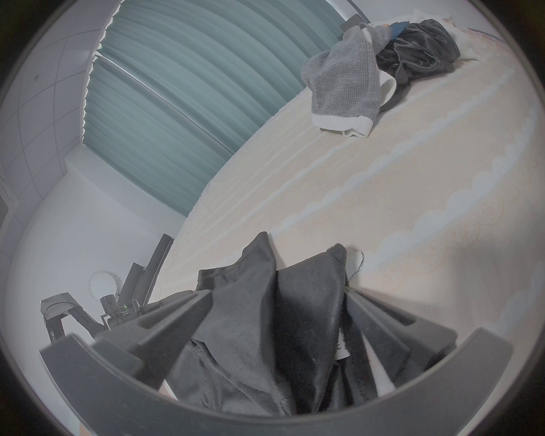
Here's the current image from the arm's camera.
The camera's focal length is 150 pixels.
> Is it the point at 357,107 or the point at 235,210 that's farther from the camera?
The point at 235,210 sits farther back.
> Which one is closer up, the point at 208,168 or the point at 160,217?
The nearer one is the point at 208,168.
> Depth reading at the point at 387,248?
That's 8.4 cm.
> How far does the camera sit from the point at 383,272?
The camera is 7.8 cm from the point at 383,272.
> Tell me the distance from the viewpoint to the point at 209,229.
Its depth is about 42.4 cm.
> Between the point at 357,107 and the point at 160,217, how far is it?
270.3 cm or so.
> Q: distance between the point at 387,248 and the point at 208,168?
The distance is about 193.4 cm.
